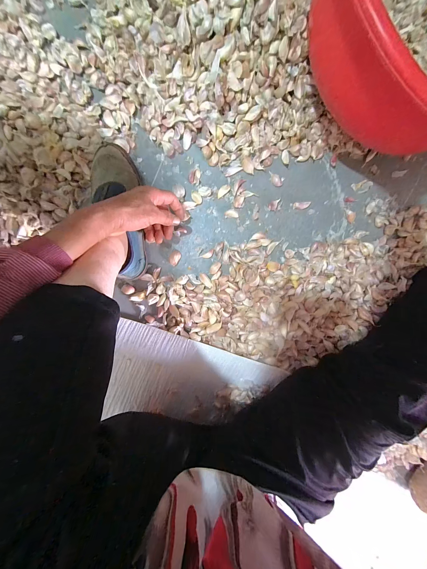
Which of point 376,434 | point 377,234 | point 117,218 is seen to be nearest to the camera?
point 117,218

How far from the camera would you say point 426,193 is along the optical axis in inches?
18.24

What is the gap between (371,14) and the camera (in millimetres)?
226

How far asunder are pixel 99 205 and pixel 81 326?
0.15 m

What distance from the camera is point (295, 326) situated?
42.9 centimetres

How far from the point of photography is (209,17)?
0.32 meters

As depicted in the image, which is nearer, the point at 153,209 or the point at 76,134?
the point at 153,209

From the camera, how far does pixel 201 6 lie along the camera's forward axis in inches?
12.51

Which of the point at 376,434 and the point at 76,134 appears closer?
the point at 376,434

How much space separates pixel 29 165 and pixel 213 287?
0.38 m

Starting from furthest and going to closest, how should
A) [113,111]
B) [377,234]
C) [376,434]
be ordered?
[377,234], [113,111], [376,434]

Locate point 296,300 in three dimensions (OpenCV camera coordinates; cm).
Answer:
(16.2, 3.2, 43.5)

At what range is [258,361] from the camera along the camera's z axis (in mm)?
439

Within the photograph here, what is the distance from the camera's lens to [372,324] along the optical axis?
0.41 metres

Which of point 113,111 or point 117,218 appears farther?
point 113,111

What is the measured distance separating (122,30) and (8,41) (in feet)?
0.63

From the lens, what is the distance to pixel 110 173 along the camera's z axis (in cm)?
37.4

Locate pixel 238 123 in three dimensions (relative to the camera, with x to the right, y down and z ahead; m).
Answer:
(0.044, -0.288, 0.395)

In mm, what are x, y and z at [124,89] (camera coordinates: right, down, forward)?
(-159, -348, 396)

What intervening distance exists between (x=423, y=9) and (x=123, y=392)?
31.94 inches

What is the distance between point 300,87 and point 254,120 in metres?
0.08

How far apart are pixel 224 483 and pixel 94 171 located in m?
0.48

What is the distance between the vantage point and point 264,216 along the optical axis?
1.431 ft
